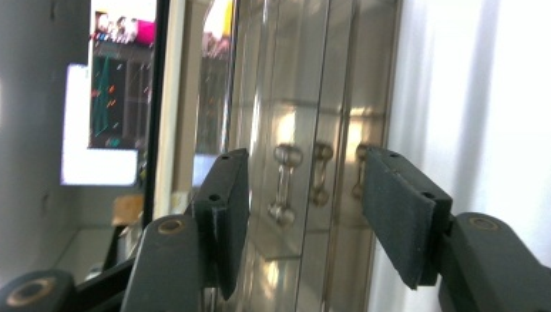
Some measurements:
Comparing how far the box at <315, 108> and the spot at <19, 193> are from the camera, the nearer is the box at <315, 108>.
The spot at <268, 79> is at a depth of 17 centimetres.
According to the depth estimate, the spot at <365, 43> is 18 centimetres from the camera.
